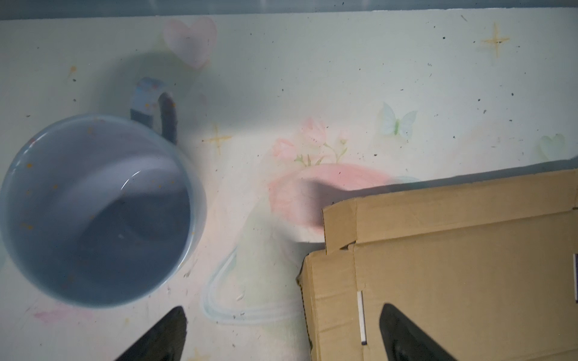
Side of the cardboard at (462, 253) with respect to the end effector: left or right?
right

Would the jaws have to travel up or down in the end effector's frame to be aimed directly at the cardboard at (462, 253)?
down

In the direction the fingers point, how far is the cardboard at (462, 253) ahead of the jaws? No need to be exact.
approximately 5 inches

